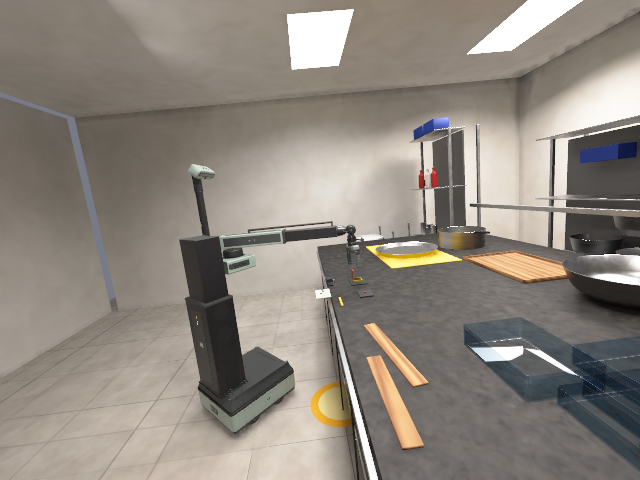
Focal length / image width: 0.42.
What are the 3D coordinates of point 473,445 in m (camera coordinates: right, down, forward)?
(0.391, 0.523, 0.721)

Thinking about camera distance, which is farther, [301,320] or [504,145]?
[504,145]

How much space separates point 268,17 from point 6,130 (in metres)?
3.372

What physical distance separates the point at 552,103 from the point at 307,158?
11.470 ft

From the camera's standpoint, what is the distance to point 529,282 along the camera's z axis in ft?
5.670

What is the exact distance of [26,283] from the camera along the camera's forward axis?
329.7 cm

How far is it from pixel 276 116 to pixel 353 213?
6.237 feet

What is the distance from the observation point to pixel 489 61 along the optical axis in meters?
3.692

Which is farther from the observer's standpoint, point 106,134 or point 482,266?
point 106,134

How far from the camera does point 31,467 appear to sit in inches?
71.55

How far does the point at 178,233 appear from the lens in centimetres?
447.6

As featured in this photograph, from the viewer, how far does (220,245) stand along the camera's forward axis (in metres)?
1.869

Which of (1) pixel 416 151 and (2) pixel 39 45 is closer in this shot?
(2) pixel 39 45

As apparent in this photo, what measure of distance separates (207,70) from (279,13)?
4.061 feet

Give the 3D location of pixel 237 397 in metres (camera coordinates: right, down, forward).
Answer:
(-0.552, 1.053, 1.895)

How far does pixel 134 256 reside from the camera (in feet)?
14.733

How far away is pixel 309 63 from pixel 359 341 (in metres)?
3.127

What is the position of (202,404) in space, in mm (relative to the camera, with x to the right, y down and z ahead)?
(-886, 1240, 2136)

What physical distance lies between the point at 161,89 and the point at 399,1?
9.379 ft

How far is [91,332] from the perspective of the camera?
3.869 metres

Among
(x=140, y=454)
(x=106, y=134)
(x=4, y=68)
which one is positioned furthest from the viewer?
(x=106, y=134)

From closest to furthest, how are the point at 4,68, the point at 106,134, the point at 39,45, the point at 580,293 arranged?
1. the point at 580,293
2. the point at 39,45
3. the point at 4,68
4. the point at 106,134

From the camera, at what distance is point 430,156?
4521 millimetres
